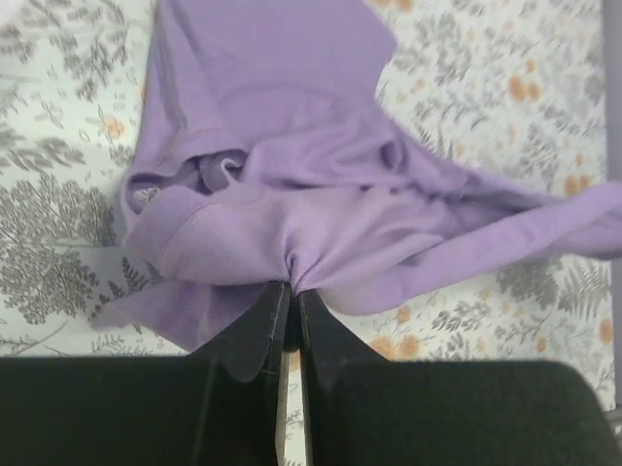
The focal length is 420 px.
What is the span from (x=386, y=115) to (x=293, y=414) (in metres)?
0.31

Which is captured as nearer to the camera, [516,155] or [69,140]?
[69,140]

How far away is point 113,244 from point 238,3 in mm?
248

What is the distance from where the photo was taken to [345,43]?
44.8 centimetres

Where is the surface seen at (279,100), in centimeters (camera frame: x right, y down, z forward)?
(-2.9, -12.4, 39.7)

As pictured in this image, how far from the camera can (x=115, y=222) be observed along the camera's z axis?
32.2 centimetres

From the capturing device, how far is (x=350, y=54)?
45.0 centimetres

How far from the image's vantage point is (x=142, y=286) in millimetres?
329

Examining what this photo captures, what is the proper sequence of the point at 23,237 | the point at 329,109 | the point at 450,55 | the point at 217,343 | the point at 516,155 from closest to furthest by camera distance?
the point at 217,343 < the point at 23,237 < the point at 329,109 < the point at 450,55 < the point at 516,155

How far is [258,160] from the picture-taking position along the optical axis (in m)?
0.35

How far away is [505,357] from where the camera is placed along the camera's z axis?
551 mm

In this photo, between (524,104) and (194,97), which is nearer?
(194,97)

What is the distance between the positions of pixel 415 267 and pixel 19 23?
383mm

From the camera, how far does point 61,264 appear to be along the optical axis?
0.988ft

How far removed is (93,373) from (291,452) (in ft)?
1.31

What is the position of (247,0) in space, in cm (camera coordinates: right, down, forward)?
(-6.0, -21.9, 39.4)

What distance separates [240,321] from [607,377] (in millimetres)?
780

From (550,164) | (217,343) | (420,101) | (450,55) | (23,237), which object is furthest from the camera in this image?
(550,164)

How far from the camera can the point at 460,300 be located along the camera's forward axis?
0.52 metres

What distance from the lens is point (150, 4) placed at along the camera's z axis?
13.74 inches

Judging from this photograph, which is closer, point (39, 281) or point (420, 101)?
point (39, 281)

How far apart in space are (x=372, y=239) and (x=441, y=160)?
0.433 ft

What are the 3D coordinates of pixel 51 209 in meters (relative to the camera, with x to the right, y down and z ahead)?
(-0.190, -0.017, 0.301)
